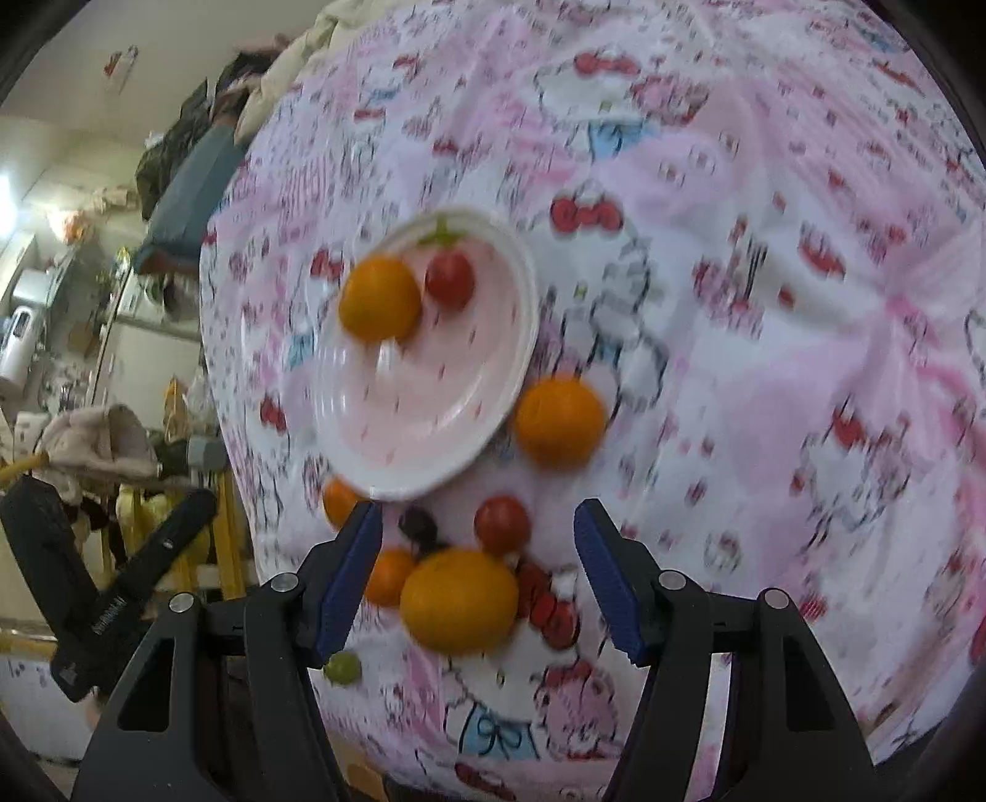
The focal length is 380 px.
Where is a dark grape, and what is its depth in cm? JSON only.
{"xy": [418, 525], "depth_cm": 22.3}
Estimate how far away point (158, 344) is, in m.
1.88
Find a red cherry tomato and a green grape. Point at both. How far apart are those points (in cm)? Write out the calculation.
Red cherry tomato: pixel (450, 279), depth ≈ 22.8 cm
Green grape: pixel (342, 668), depth ≈ 22.1 cm
Difference across the image ≈ 28.4 cm
Depth difference = 22.8 − 22.1 = 0.7 cm
Distance = √(difference across the image² + depth difference²) = √(28.4² + 0.7²) = 28.4 cm
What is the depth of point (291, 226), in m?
0.39
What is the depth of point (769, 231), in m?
0.13
